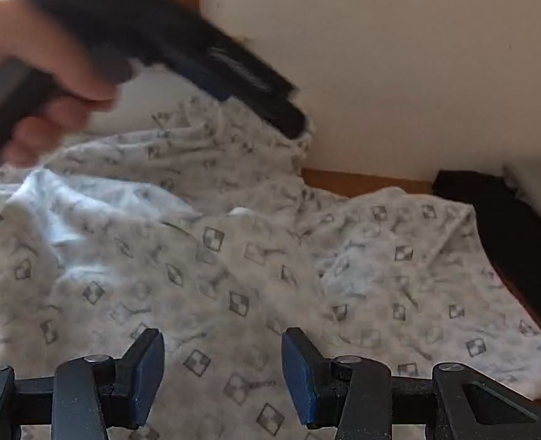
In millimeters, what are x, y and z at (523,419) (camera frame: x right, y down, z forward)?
(46, 35, 69)

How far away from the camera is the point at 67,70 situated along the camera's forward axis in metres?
0.187

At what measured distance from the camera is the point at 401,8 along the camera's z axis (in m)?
0.361

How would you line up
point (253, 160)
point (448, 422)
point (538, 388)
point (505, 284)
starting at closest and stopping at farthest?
point (448, 422)
point (538, 388)
point (505, 284)
point (253, 160)

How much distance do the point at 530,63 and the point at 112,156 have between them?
38.3cm

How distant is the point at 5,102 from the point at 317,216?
19.9 centimetres

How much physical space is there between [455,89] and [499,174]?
0.325 feet

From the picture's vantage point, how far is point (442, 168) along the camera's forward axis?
1.393 feet

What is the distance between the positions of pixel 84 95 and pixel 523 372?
23.1 centimetres

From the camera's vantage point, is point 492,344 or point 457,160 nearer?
point 492,344

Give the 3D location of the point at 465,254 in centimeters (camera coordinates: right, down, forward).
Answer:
(12.8, 2.2, 28.8)

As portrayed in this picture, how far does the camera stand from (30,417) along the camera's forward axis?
0.077 metres

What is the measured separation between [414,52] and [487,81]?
78 mm

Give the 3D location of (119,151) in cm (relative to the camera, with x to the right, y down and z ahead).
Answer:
(-11.3, -5.2, 33.8)

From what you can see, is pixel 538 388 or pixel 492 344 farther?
pixel 492 344

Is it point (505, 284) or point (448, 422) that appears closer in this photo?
point (448, 422)

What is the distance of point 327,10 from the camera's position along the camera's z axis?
36.2cm

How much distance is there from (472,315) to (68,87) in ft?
0.748

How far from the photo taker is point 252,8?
36.0cm

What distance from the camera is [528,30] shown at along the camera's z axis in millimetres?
365

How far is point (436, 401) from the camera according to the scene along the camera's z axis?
8.3 centimetres

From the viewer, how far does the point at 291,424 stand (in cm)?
16.1

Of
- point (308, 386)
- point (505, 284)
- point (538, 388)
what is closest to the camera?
point (308, 386)
